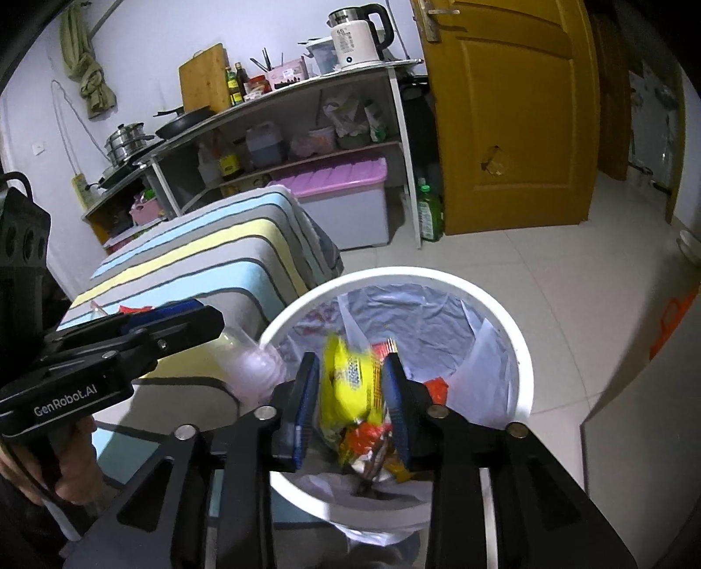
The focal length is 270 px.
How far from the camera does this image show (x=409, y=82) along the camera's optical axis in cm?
92.9

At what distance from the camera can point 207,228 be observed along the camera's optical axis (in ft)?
1.32

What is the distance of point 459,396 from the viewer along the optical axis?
0.890ft

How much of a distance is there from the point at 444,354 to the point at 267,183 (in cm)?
122.7

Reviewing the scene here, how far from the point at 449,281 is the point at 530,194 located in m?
1.04

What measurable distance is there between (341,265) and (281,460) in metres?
0.65

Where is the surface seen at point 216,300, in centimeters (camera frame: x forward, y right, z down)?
(24.7, -13.2, 0.7)

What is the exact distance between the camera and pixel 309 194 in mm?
960

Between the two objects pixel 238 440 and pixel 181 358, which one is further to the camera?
pixel 181 358

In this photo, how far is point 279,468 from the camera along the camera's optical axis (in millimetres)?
63

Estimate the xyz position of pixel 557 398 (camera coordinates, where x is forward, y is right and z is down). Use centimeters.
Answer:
(52.6, 56.3, 28.2)

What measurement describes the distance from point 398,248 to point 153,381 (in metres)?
1.04

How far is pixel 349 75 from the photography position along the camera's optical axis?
639 mm

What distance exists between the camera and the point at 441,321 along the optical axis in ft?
0.94

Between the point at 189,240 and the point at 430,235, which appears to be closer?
the point at 189,240

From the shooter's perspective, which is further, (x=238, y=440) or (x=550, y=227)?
(x=550, y=227)

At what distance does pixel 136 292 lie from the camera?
1.051ft
